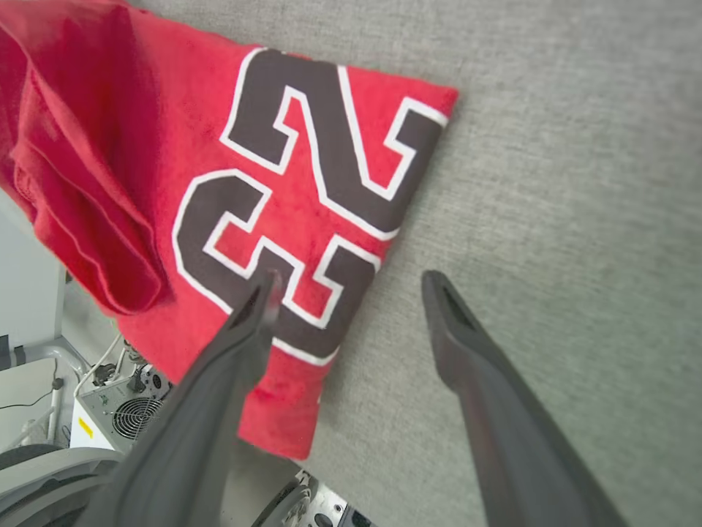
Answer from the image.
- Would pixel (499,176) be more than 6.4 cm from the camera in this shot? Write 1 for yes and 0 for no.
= 1
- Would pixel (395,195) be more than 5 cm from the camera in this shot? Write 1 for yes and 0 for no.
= 1
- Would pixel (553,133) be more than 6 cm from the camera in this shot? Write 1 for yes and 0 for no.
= 1
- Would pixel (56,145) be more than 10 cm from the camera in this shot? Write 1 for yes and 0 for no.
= 1
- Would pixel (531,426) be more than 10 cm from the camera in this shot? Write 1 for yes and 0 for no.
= 0
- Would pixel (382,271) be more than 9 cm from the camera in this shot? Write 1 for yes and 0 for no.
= 1
